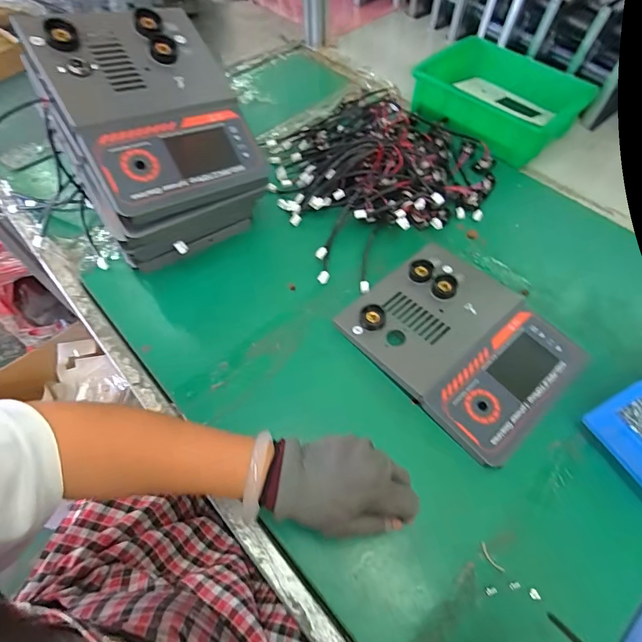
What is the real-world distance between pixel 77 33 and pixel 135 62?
0.177 ft

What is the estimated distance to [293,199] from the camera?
0.581m

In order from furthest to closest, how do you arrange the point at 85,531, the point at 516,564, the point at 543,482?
the point at 85,531 → the point at 543,482 → the point at 516,564

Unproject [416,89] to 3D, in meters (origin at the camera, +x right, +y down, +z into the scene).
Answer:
(0.158, -0.384, 0.650)

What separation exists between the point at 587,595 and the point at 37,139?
3.102ft

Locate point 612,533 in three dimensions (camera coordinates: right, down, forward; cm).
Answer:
(26.5, 19.3, 35.7)

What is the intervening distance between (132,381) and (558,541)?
1.493ft

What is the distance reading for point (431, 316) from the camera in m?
0.452

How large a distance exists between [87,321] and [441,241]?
1.536 ft

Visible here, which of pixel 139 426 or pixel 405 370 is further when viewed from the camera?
pixel 405 370

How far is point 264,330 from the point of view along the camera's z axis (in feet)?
1.559

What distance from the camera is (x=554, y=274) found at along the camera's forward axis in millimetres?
511

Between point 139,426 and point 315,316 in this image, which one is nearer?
point 139,426

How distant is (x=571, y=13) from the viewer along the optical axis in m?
0.653

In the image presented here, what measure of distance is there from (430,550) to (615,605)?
15.3 centimetres

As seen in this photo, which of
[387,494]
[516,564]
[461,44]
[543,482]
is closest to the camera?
[387,494]

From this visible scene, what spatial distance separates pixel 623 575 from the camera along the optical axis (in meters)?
0.340

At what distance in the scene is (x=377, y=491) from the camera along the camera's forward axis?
0.285 meters

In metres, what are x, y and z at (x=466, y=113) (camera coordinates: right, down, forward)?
(0.234, -0.334, 0.630)

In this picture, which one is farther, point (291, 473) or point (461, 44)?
point (461, 44)

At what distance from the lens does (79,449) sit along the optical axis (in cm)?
27.5

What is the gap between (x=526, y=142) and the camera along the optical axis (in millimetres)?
600

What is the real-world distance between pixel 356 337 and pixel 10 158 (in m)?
0.642
